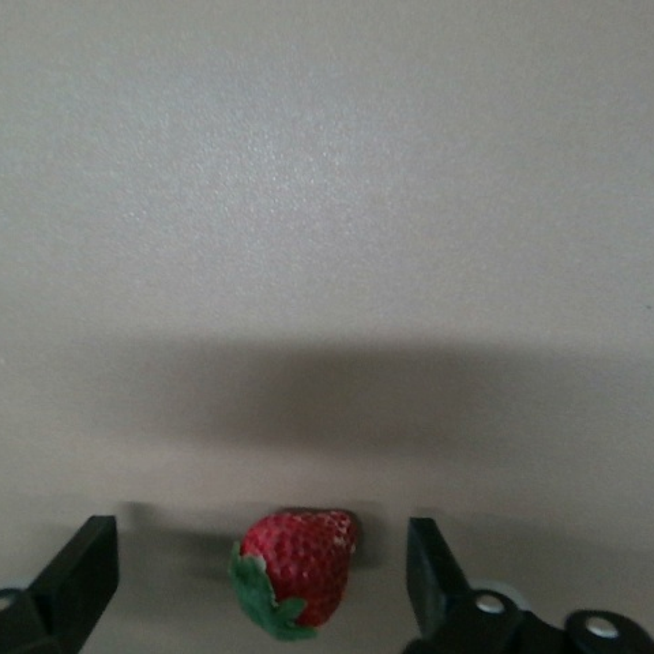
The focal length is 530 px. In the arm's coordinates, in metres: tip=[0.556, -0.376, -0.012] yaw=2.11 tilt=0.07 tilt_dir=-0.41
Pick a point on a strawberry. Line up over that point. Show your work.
Strawberry: at (289, 564)
Going straight down, the gripper lands at: (262, 532)
Gap right in the picture ≈ 0.010 m
Gap up in the picture ≈ 0.006 m (measured parallel to the ground, though from here the point appears below the landing spot)
Picture right, in the arm's axes = (cos(yaw), sin(yaw)) = (cos(2.11), sin(2.11)) = (-0.513, 0.858)
Picture up, in the arm's axes = (-sin(yaw), cos(yaw)) = (-0.858, -0.513)
Move = gap right × picture right + gap up × picture up = 0.010 × (-0.513, 0.858) + 0.006 × (-0.858, -0.513) = (-0.010, 0.006) m
New position = tip + move = (0.556, -0.376) + (-0.010, 0.006) = (0.546, -0.370) m
Distance to move = √((-0.010)² + 0.006²) = 0.012 m
Already lined up (within 0.02 m)? 0.012 < 0.02, so yes
